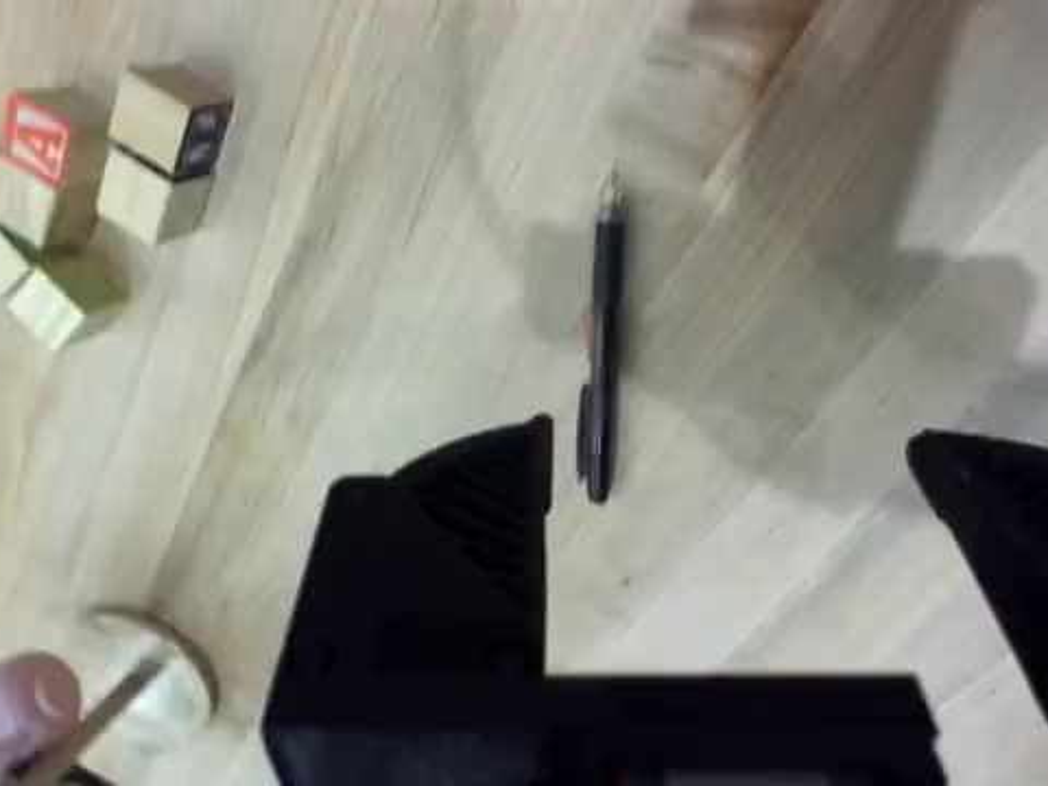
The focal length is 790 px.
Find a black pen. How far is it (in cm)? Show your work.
Position in the image: (603, 348)
Endpoints: (591, 500), (615, 182)
Apparent size = √((615 − 591)² + (500 − 182)²) = 319 px
True size ≈ 13.6 cm
Distance from the camera = focal length × true size / apparent size = 790 × 13.6 / 319 = 33.7 cm
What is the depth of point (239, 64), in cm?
32.0
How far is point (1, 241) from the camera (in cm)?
34.4
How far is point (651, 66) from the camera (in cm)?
28.7
